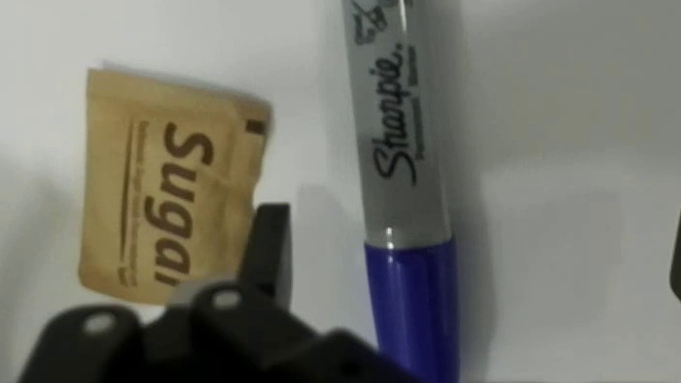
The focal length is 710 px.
i need the depth for the spot at (35, 316)
Answer in a sentence. -> The scene depth at the spot at (35, 316) is 8.0 in.
What distance is the spot at (649, 358) from the camera at? Answer in a sentence. -> From the lens, the spot at (649, 358) is about 7.1 in away.
Say whether the spot at (115, 67) is located less than 13 in from the camera that shot this. -> Yes.
Would you say the spot at (15, 5) or the spot at (30, 325) is farther from the camera? Answer in a sentence. -> Between the spot at (15, 5) and the spot at (30, 325), the greater distance from the camera belongs to the spot at (30, 325).
Estimate the real-world distance between the spot at (168, 152) and the spot at (30, 325). Answer in a sentence. -> The vector from the spot at (168, 152) to the spot at (30, 325) has a length of 2.8 in.
What is the depth value of the spot at (168, 152)? Answer in a sentence. -> The image puts the spot at (168, 152) at a depth of 7.0 in.
